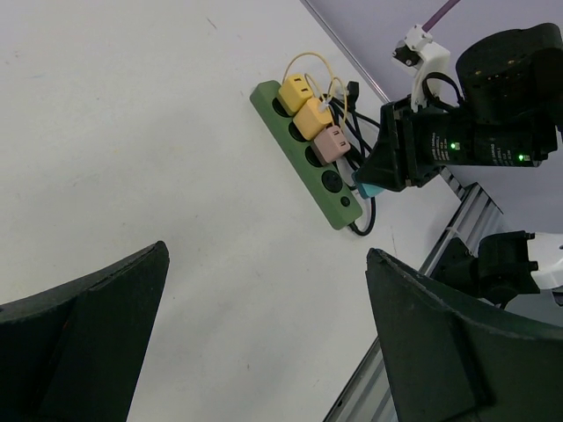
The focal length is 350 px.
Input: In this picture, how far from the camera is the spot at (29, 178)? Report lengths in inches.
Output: 13.9 in
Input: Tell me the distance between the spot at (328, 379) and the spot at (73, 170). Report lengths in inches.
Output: 15.3 in
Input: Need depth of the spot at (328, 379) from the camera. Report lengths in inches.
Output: 16.8 in
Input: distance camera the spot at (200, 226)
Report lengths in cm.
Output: 42.1 cm
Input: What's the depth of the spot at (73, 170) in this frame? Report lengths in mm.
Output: 375 mm
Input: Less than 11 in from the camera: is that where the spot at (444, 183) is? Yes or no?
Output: no
